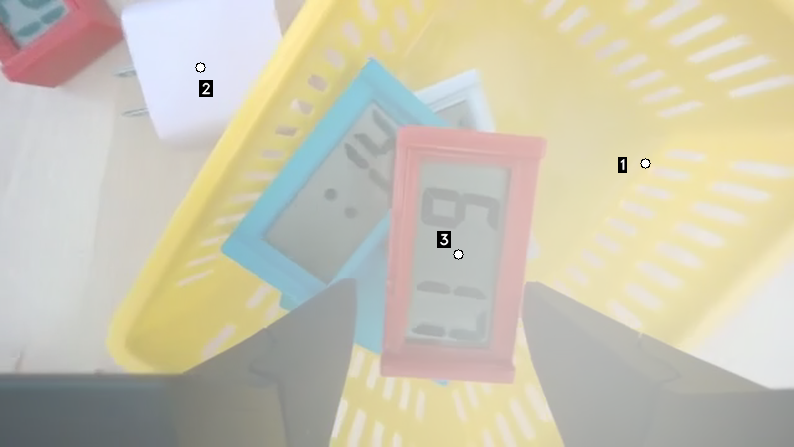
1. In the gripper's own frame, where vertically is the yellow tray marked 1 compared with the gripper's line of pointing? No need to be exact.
Up by 3 cm
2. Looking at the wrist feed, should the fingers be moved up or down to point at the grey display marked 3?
Up
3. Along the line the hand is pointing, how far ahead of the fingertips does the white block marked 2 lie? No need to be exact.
Roughly 2 cm
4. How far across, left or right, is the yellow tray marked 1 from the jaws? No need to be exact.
Right by 7 cm
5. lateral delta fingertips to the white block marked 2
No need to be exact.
Left by 7 cm
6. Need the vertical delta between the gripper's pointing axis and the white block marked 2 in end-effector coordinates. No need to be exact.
Up by 6 cm
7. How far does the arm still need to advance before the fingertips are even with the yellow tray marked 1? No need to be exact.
Roughly 4 cm
